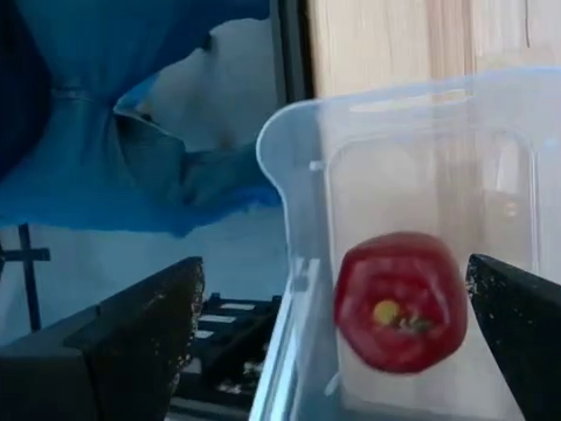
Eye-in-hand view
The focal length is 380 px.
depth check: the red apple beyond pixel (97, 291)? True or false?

false

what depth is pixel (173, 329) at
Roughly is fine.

Close to 83 mm.

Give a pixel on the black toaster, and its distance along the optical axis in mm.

This photo doesn't show any black toaster.

